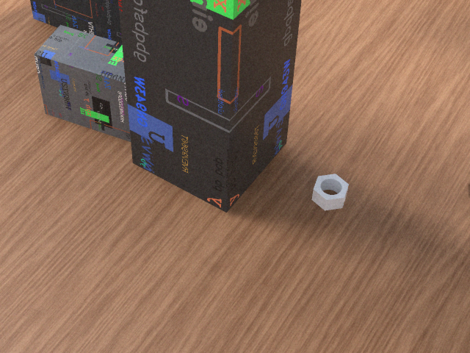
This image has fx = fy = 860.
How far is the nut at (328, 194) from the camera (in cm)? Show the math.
Actual size ≈ 2.3 cm
Edges: (324, 210), (335, 174)
Apparent size = √((335 - 324)² + (210 - 174)²) = 38 px
Depth = focal length · actual size / apparent size = 860 · 2.3 / 38 = 52.1 cm
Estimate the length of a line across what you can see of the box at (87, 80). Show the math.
Actual size ≈ 6.0 cm
Edges: (74, 123), (101, 38)
Apparent size = √((101 - 74)² + (123 - 38)²) = 89 px
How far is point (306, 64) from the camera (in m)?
0.607
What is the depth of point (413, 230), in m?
0.511
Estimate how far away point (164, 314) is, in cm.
46.7
